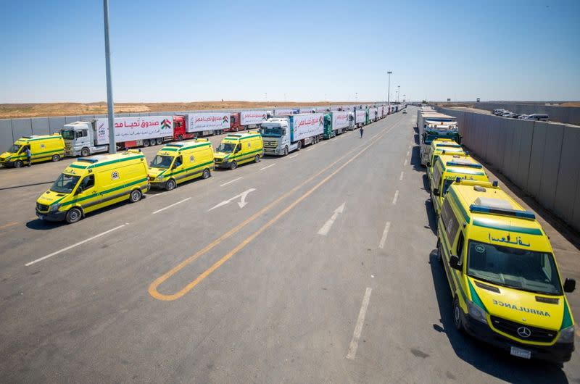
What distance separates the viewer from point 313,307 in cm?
803

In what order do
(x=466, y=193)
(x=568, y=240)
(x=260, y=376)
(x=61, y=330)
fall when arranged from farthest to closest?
(x=568, y=240), (x=466, y=193), (x=61, y=330), (x=260, y=376)

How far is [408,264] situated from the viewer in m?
10.1

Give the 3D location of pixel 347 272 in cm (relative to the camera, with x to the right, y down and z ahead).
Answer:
(166, 232, 967)

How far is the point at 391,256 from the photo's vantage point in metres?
10.7

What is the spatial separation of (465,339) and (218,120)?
45.5 m

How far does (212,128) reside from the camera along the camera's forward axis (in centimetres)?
4697

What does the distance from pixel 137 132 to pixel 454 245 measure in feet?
109

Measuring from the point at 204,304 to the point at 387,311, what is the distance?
437 cm

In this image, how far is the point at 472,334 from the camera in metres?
6.56

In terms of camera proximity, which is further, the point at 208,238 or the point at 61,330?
the point at 208,238

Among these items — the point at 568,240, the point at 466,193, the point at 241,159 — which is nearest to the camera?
the point at 466,193

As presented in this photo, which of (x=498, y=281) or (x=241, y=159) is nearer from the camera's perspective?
(x=498, y=281)

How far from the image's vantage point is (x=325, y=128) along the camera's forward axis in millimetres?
43844

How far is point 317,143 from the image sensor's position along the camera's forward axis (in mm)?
40844

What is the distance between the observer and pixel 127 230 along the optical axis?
42.4 feet

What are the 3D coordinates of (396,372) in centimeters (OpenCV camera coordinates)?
(192, 326, 607)

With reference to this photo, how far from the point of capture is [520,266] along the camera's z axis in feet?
23.0

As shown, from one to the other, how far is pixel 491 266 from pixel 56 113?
290ft

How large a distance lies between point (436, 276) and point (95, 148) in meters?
31.7

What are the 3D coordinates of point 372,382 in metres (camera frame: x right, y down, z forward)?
(1.43, 3.32, 5.87)

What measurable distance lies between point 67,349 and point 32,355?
2.00ft
